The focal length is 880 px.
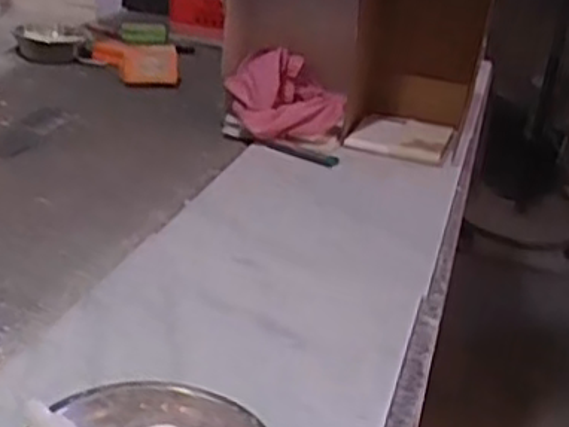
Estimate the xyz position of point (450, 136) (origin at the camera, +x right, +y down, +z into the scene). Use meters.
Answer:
(0.261, -0.122, 1.388)

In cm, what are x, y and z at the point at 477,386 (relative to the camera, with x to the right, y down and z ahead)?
(46.3, 41.6, 212.2)

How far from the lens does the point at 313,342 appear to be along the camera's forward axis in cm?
78.3

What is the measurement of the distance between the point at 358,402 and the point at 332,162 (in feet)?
1.87

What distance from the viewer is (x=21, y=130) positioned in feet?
3.98

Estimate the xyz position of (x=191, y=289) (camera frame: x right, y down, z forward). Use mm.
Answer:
(-90, 74, 846)

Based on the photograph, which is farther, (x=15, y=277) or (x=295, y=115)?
(x=295, y=115)

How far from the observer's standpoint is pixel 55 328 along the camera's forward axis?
77.0 cm

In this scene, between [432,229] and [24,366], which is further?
[432,229]

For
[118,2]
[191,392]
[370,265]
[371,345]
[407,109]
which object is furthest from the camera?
[118,2]

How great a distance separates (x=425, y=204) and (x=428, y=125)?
0.986 feet

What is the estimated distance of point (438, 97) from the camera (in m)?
1.39

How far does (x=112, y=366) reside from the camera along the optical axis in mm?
712

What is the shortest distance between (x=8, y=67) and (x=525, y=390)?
1.38 m

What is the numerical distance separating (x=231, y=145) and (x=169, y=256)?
1.319ft

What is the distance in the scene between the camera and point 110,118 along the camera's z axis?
1.36 m

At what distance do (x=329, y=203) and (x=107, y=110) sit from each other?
0.47 m

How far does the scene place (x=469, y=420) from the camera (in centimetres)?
207.5

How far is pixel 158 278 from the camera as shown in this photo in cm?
86.2

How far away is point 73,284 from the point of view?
33.34 inches

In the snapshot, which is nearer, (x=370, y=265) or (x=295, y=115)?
(x=370, y=265)

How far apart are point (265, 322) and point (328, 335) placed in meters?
0.06

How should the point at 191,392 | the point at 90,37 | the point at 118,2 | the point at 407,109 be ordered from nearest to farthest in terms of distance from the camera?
the point at 191,392, the point at 407,109, the point at 90,37, the point at 118,2
